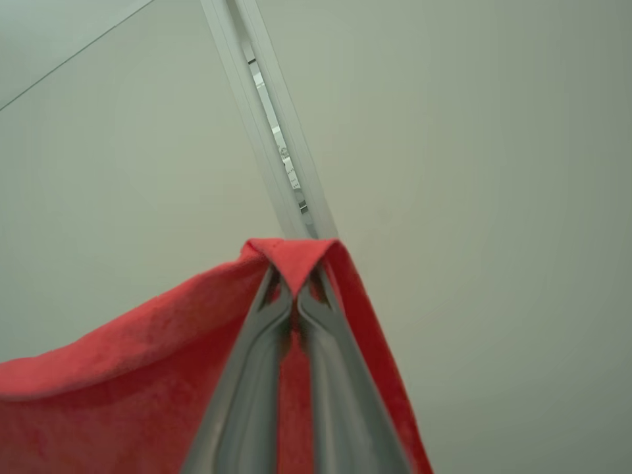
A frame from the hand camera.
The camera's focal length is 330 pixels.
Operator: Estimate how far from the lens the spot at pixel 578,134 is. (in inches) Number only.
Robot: 17.3
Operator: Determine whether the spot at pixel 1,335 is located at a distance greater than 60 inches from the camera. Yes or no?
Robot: no
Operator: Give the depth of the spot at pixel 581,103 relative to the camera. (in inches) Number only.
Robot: 17.2
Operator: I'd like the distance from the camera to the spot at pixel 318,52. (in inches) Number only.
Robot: 19.4
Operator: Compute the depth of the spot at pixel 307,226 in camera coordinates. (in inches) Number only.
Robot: 20.1
